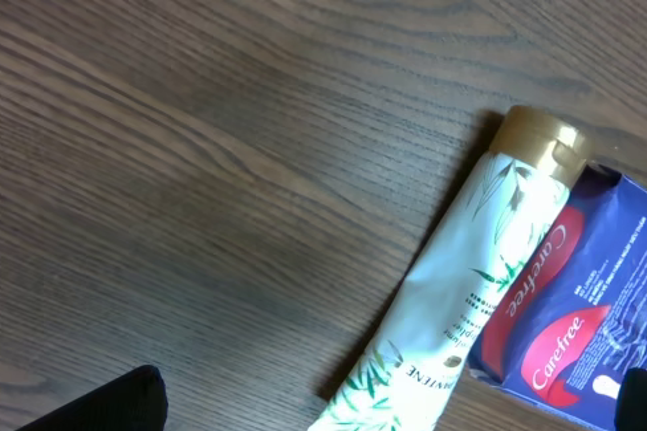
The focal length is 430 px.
In gripper coordinates, the vertical delta from the gripper's pointing axis to the tube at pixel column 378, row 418 is 0.119 metres down.
The tube lies ahead of the gripper tips, along the gripper axis, by 0.098 metres.
